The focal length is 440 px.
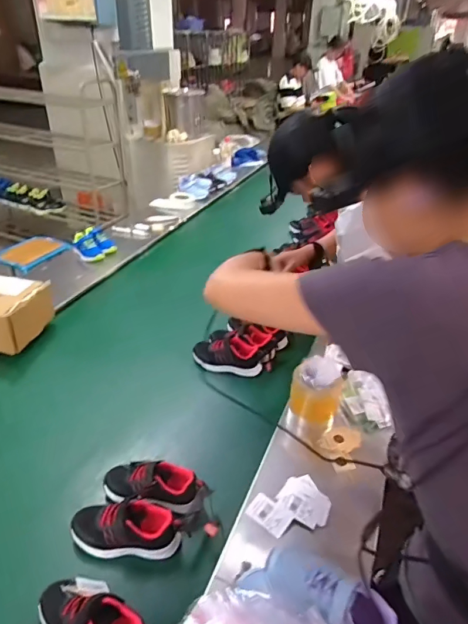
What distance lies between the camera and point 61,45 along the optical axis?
7.719 feet

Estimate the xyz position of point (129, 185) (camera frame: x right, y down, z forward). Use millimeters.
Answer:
(-579, -702, 2441)

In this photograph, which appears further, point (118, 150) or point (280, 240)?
point (118, 150)

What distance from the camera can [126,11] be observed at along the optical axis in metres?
1.810

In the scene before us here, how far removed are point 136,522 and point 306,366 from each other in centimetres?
44.9

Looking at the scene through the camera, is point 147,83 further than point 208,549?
Yes

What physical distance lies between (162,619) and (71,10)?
8.439ft

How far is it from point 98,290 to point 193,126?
4.401ft

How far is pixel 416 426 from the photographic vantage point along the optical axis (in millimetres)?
518

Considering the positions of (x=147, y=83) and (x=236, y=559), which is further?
(x=147, y=83)

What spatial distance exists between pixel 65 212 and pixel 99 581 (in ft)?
7.867

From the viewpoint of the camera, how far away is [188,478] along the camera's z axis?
32.03 inches

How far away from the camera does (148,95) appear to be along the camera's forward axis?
223.5 cm

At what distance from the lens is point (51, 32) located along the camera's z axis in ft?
7.588

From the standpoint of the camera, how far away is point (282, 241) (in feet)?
6.294

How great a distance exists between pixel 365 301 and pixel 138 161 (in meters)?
2.125

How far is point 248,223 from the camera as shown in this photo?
206.6 cm

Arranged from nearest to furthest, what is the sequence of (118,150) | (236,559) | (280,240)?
1. (236,559)
2. (280,240)
3. (118,150)

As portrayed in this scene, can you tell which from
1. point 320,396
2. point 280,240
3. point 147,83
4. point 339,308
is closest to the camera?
point 339,308

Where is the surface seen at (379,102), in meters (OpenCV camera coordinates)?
(0.185, -0.265, 0.557)

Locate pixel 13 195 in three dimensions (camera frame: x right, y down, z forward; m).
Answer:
(-1.280, -0.675, 2.546)

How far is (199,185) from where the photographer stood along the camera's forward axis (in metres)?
2.069
